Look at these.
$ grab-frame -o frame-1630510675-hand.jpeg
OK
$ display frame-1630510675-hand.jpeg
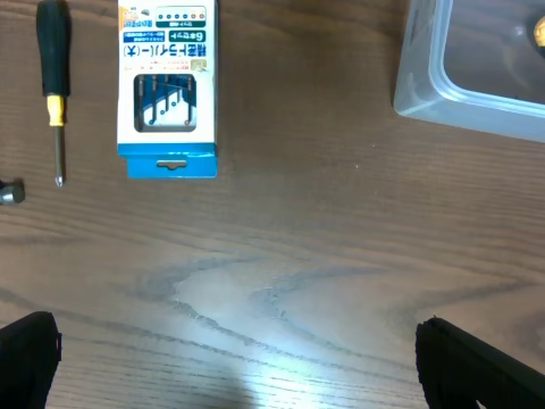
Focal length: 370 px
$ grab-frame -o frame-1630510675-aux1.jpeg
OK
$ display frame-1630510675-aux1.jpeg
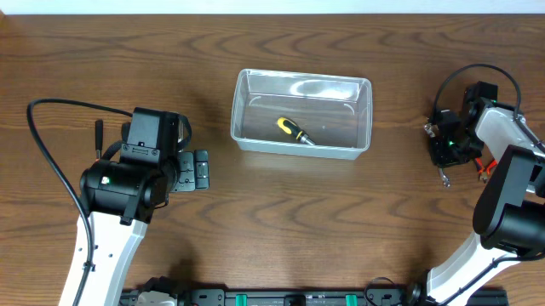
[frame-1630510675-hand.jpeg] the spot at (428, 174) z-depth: 31 cm
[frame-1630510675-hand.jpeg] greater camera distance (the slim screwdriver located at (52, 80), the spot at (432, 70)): the slim screwdriver located at (52, 80)
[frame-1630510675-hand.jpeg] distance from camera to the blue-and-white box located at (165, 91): 29 cm
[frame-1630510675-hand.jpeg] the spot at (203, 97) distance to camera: 28 cm
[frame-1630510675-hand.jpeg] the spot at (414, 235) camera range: 31 cm
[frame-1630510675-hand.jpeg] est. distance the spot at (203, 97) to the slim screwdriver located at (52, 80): 13 cm
